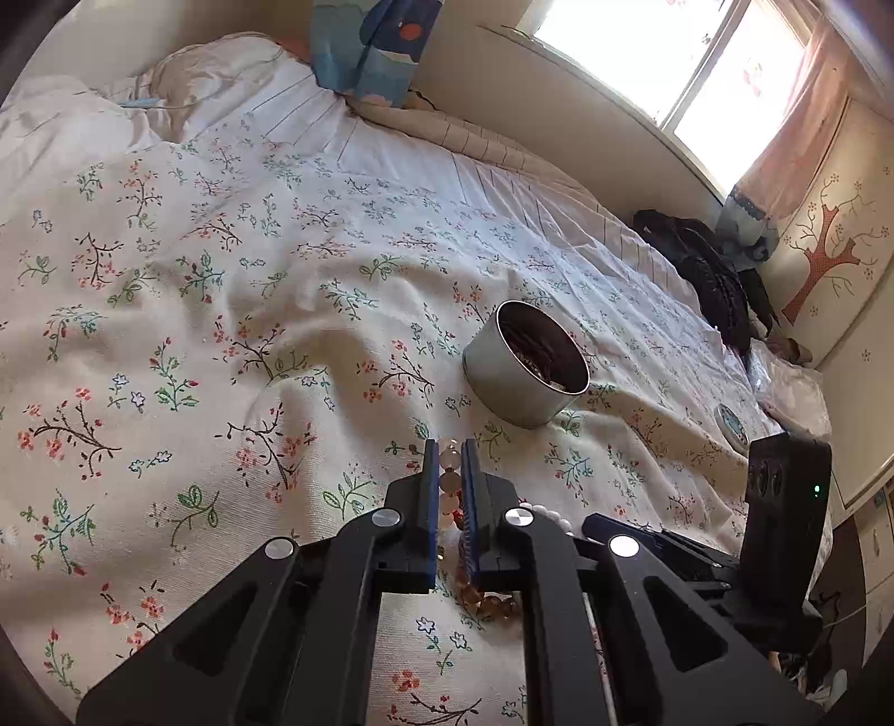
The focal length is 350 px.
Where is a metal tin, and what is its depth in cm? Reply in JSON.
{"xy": [523, 399], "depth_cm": 24.9}
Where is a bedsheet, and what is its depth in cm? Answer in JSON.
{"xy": [237, 319], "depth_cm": 22.0}
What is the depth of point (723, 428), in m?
0.413
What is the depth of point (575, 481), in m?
0.242
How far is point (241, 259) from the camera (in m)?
0.244
